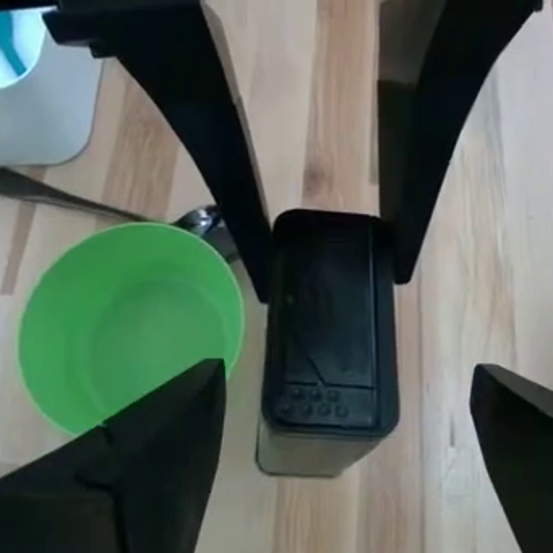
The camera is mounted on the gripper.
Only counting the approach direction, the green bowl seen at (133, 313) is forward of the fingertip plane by 19.7 centimeters.
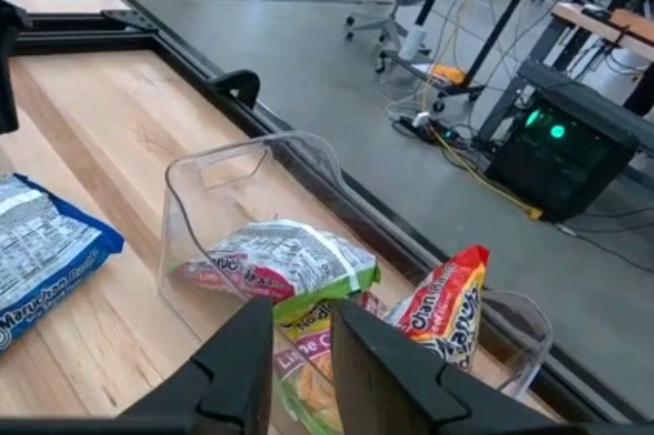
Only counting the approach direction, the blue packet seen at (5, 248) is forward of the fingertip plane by 20.4 centimeters.
